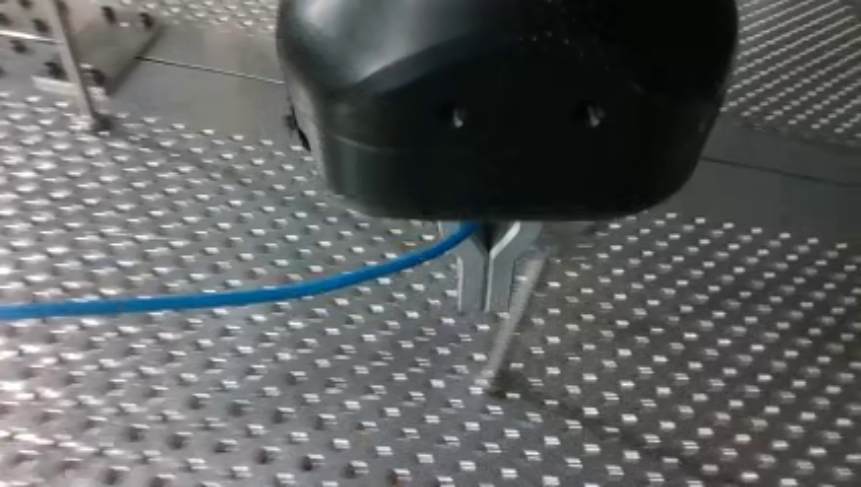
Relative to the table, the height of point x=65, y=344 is 0.0 cm.
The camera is 28.0 cm above the table.
